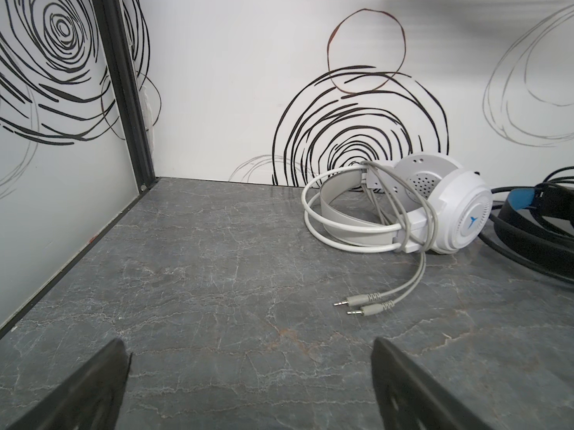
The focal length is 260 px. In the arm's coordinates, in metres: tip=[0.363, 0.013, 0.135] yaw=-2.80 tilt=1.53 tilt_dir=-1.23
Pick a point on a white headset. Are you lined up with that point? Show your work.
White headset: pixel (446, 206)
Going straight down, the gripper lands: below the image
Gap right in the image ≈ 0.221 m
Gap up in the image ≈ 0.189 m
Image right, in the arm's axes = (cos(yaw), sin(yaw)) = (cos(-2.80), sin(-2.80)) = (-0.942, -0.335)
Image up, in the arm's axes = (-sin(yaw), cos(yaw)) = (0.335, -0.942)
Move = gap right × image right + gap up × image up = 0.221 × (-0.942, -0.335) + 0.189 × (0.335, -0.942) = (-0.145, -0.252) m
New position = tip + move = (0.363, 0.013) + (-0.145, -0.252) = (0.218, -0.239) m
Length of the move = √((-0.145)² + (-0.252)²) = 0.291 m
Lined up (within 0.02 m)? 0.291 ≥ 0.02, so no
